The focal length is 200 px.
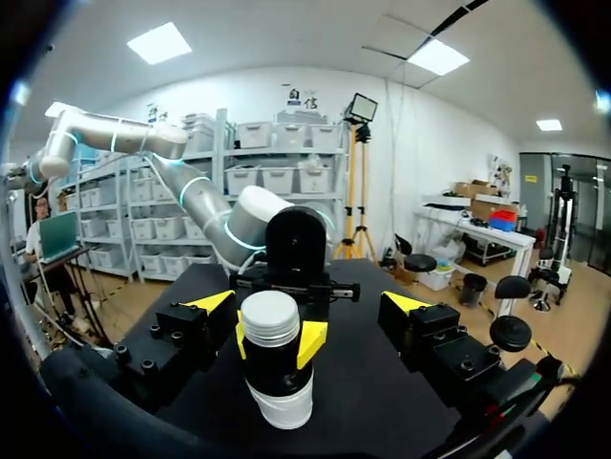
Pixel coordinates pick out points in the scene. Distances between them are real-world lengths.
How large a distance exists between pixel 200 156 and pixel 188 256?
0.93 meters

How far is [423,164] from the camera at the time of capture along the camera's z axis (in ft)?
7.71

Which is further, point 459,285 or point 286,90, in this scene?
point 286,90

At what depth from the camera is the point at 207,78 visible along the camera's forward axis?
1790mm

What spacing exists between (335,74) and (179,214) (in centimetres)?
249.9

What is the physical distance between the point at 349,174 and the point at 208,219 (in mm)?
1448

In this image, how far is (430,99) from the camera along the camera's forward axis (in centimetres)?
216.5

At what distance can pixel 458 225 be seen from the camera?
151.3 cm

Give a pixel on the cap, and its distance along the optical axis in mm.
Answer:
[269,318], 113 mm

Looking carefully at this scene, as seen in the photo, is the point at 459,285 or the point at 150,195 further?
the point at 459,285

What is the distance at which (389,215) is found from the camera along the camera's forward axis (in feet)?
7.96

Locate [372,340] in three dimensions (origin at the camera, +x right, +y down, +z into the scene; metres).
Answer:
(0.117, 0.215, 0.318)

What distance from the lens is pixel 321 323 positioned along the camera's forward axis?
0.15 metres

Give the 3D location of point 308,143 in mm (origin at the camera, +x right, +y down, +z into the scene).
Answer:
(-11, -825, 1926)

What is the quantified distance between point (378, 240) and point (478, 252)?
1.65 metres

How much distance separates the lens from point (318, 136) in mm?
1691

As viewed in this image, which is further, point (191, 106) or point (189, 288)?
point (191, 106)

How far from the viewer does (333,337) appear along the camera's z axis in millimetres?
338
